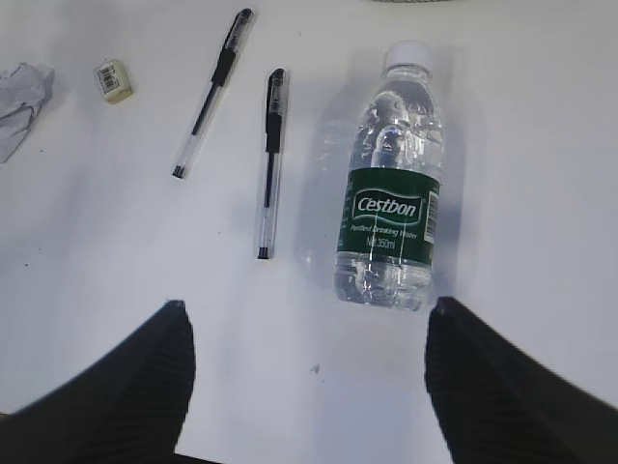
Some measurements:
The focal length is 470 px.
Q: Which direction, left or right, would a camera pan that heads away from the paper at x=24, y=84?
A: right
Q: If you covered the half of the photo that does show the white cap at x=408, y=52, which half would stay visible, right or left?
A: left
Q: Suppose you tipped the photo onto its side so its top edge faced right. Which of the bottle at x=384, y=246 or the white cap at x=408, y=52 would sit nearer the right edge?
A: the white cap
